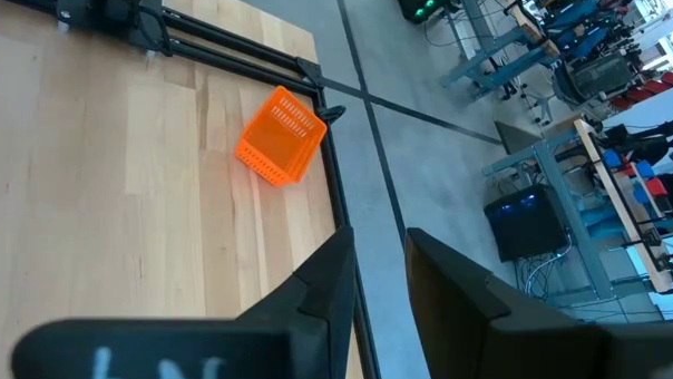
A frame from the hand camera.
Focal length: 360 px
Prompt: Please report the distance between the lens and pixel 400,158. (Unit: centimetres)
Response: It's roughly 222.5 cm from the lens.

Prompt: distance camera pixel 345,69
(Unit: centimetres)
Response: It's about 220.7 cm away.

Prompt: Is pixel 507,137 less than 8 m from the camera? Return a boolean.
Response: true

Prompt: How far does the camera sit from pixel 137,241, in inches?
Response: Around 17.0 in.

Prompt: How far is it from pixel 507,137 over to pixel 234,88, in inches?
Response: I get 133.2 in.

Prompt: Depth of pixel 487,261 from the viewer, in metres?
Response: I'd say 2.426 m.

